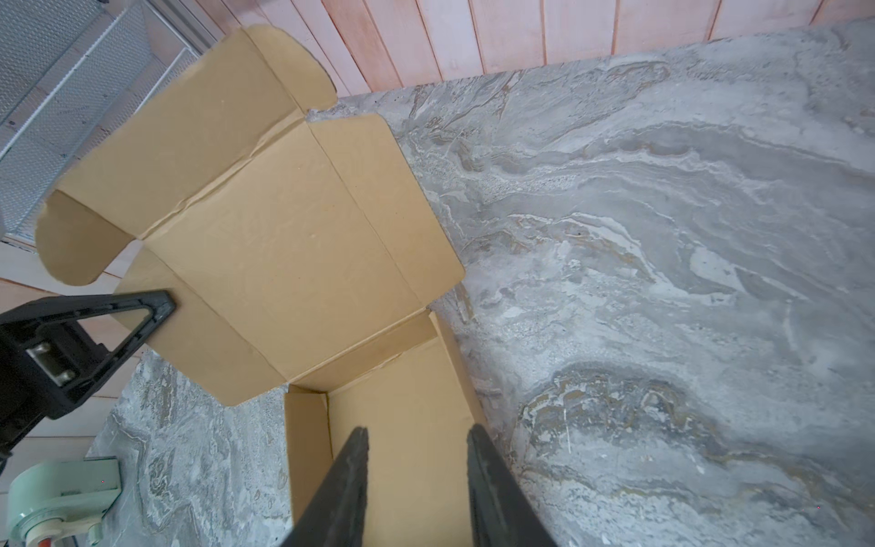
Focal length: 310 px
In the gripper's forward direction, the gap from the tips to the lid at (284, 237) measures 5.1 inches.
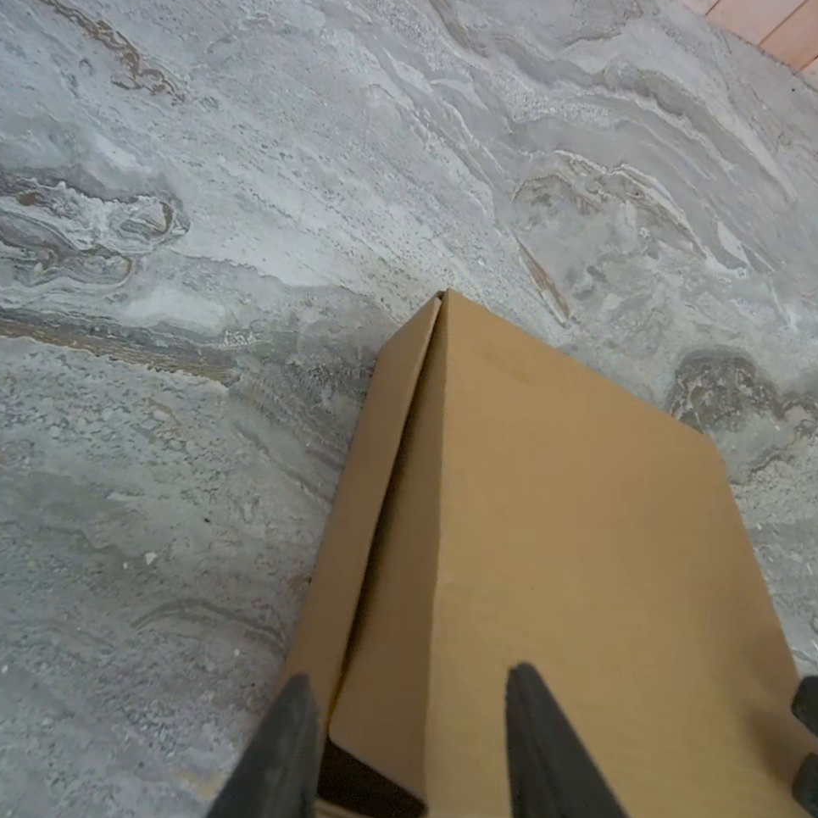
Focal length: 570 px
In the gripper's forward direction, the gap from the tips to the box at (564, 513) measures 3.1 inches.
